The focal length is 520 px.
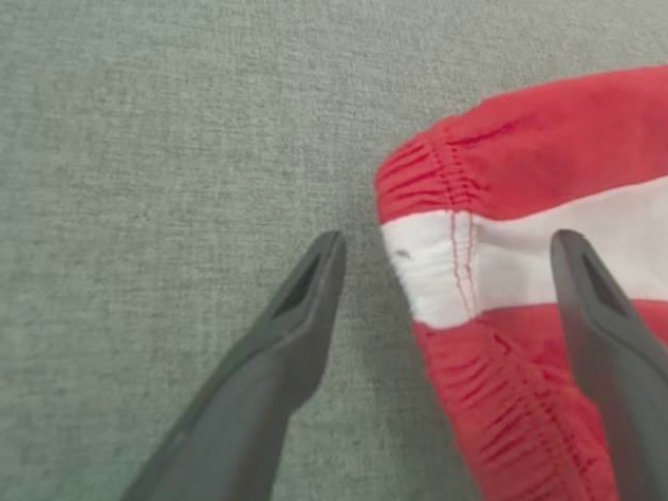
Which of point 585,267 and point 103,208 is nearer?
point 585,267

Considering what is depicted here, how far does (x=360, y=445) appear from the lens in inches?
4.73

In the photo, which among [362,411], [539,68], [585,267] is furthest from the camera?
[539,68]

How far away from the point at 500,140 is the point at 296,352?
2.75 inches

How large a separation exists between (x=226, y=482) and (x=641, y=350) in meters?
0.06

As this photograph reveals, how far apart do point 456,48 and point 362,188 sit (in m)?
0.08

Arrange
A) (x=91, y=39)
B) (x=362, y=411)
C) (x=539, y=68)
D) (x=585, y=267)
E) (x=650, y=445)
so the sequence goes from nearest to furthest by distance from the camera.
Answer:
(x=650, y=445) → (x=585, y=267) → (x=362, y=411) → (x=91, y=39) → (x=539, y=68)

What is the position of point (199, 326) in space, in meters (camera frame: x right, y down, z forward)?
(-0.029, 0.017, 0.123)

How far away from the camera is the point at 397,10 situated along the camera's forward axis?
18.8 centimetres

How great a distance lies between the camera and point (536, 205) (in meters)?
0.12

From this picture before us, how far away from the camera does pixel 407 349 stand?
0.427 ft

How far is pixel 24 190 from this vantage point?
0.13 metres

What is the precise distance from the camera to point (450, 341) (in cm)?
10.5

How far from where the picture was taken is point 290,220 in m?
0.14

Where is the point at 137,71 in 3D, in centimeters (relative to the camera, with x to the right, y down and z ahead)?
(-5.2, -4.9, 14.9)

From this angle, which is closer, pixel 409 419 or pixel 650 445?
pixel 650 445

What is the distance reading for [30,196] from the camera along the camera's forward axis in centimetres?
12.8

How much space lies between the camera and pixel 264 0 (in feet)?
0.57

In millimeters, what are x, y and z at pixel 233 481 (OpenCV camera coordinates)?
(-12, 29, 68)

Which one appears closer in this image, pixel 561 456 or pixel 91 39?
pixel 561 456

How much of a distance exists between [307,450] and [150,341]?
4.1 cm

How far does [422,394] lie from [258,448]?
2.49 inches

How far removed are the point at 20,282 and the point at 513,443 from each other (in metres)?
0.11
